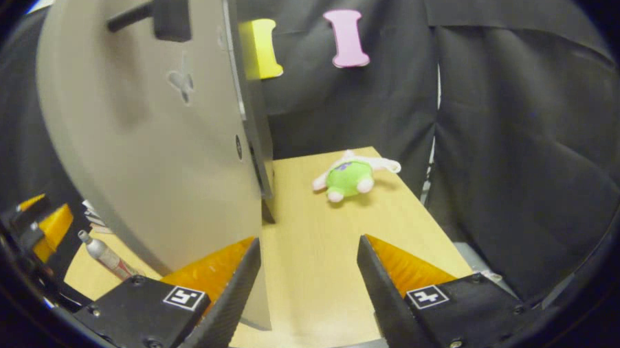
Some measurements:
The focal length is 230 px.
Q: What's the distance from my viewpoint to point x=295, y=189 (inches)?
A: 25.1 inches.
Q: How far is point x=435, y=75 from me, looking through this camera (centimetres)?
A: Somewhere near 71.2 centimetres.
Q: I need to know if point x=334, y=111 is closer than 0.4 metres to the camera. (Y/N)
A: N
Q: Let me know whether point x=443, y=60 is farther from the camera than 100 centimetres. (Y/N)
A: N
